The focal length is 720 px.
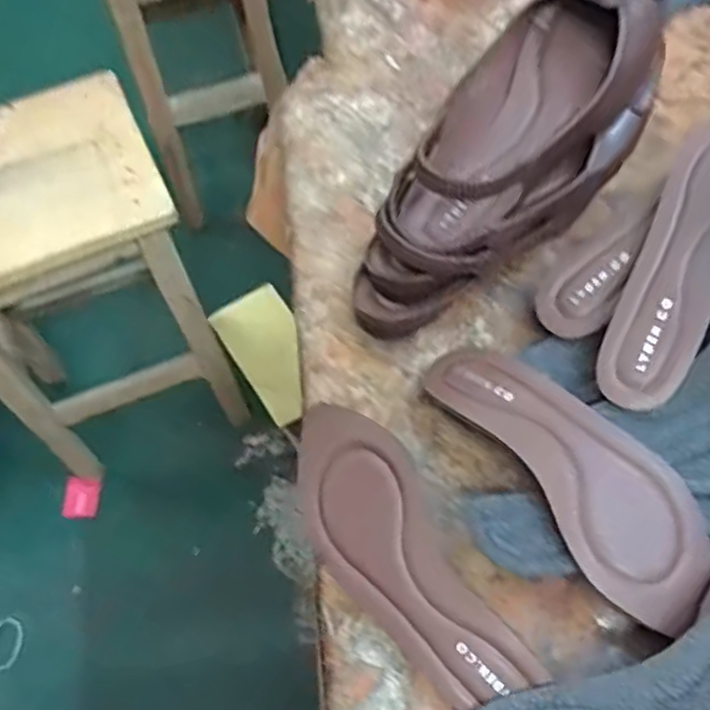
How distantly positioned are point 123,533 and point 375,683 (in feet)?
3.160

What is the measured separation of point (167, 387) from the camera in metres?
1.237

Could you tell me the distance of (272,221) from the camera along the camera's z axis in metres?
0.690

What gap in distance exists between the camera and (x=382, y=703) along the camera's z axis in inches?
15.56

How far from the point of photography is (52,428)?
3.902 ft

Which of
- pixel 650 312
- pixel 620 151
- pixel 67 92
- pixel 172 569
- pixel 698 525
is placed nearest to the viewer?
pixel 698 525

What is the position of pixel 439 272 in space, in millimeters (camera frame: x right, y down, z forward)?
(59, -50, 513)

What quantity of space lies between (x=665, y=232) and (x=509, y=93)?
0.146 m

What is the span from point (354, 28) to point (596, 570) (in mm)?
539

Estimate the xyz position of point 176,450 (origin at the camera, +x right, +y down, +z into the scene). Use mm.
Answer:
(-314, 181, 1290)

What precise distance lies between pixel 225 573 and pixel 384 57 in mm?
837

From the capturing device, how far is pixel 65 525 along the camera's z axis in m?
1.273

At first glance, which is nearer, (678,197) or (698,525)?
(698,525)

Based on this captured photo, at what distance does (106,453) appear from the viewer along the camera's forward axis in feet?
4.105

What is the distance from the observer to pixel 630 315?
1.510 ft

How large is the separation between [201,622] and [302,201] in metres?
0.806

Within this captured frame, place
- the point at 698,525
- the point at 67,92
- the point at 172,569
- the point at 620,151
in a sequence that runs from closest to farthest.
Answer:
the point at 698,525, the point at 620,151, the point at 67,92, the point at 172,569

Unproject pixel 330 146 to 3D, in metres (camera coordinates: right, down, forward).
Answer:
(-0.017, -0.157, 0.639)

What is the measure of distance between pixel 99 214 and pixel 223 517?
0.572 m

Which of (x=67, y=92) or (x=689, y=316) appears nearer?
(x=689, y=316)

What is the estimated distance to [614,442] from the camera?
439 mm

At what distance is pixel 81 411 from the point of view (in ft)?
3.931
